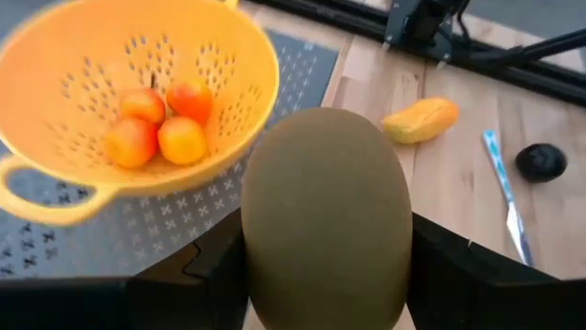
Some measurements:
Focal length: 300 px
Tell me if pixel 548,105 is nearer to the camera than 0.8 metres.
yes
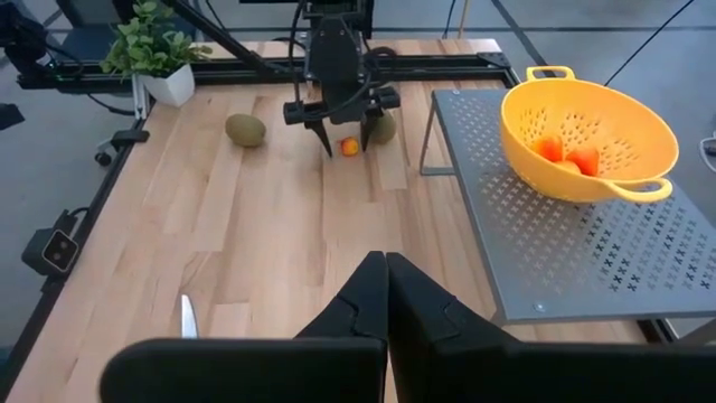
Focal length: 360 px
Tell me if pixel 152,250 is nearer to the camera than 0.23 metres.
no
